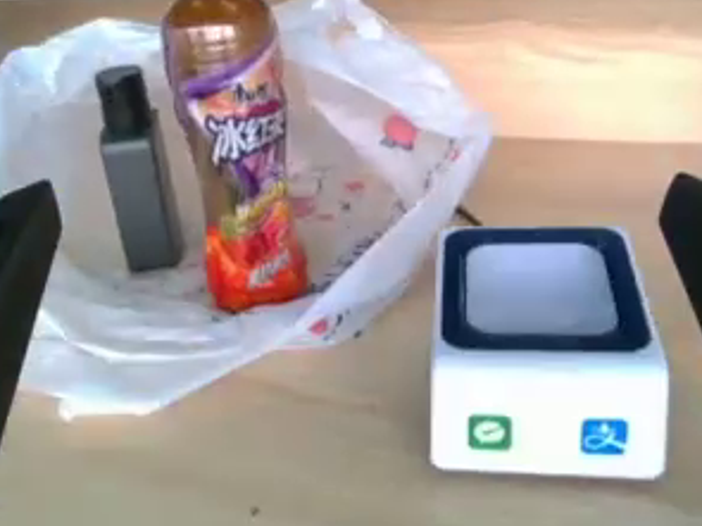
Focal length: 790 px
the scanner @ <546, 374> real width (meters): 0.095
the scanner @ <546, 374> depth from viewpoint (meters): 0.329
